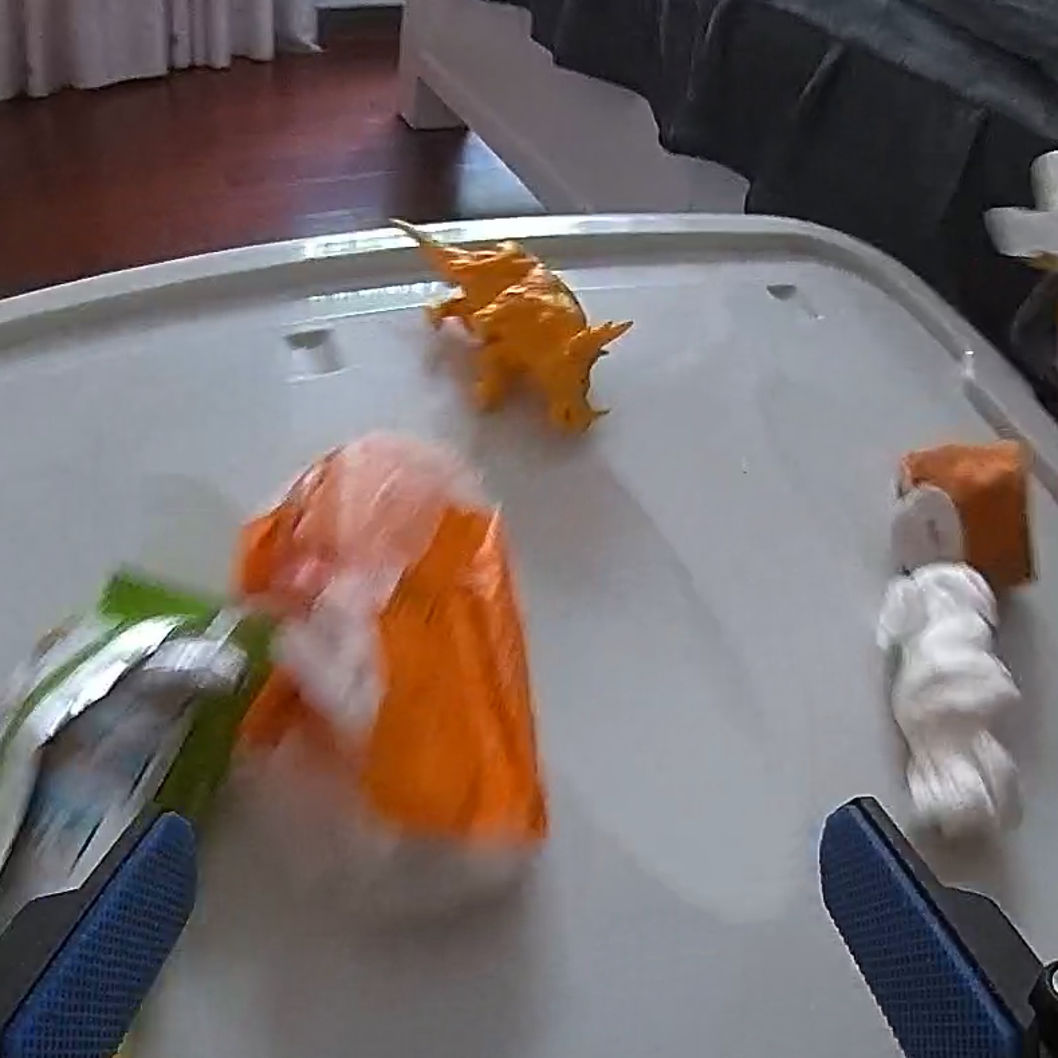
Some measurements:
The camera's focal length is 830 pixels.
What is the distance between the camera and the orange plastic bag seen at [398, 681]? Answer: about 16.1 centimetres
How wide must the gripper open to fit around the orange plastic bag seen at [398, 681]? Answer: about 5.4 centimetres
